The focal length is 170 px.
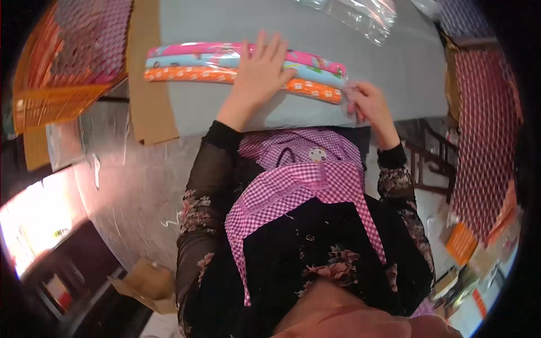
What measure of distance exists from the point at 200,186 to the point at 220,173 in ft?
0.157

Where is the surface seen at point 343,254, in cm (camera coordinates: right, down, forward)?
(9.5, 10.1, 17.0)

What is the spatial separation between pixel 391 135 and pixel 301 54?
234mm

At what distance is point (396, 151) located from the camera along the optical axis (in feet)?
0.990

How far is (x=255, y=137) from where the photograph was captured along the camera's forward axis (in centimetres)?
43.4

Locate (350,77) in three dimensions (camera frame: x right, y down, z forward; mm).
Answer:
(186, -190, 298)

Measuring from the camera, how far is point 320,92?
1.023 feet

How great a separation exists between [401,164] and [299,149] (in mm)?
245

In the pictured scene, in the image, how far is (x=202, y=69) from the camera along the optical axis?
1.017 ft

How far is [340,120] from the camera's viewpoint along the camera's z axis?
14.23 inches

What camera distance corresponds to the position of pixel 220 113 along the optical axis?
0.302 meters

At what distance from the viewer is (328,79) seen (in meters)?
0.301

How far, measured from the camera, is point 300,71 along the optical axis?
30.1 centimetres

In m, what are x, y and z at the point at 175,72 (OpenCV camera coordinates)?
(-0.197, -0.214, 0.315)

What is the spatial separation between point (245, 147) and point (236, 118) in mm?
122

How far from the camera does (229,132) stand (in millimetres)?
306
